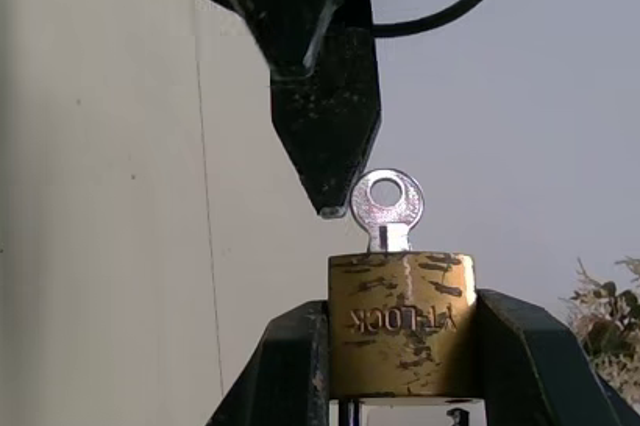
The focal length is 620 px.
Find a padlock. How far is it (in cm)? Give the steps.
Pixel: (401, 306)
Endpoints: (329, 289), (473, 284)
Size in the image = √((473 - 329)² + (289 - 284)²) = 144 px
Actual size ≈ 2.3 cm
Distance from the camera = focal length · actual size / size in the image = 620 · 2.3 / 144 = 9.9 cm
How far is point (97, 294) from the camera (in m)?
0.270
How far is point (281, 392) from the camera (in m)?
0.072
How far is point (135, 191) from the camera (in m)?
0.321
